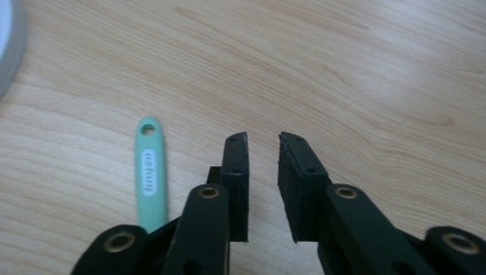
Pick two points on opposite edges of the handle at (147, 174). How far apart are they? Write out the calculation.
Actual span ≈ 1.4 cm
Endpoints: (136, 175), (166, 174)
Span in the image = √((166 - 136)² + (175 - 174)²) = 30 px
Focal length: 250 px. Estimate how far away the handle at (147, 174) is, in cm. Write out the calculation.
Depth = focal length · actual span / span in the image = 250 · 1.4 / 30 = 11.7 cm
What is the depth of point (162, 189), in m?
0.125
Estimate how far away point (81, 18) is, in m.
0.167
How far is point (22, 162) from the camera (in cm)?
12.5
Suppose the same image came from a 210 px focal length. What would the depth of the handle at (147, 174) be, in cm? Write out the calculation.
Depth = focal length · actual span / span in the image = 210 · 1.4 / 30 = 9.8 cm
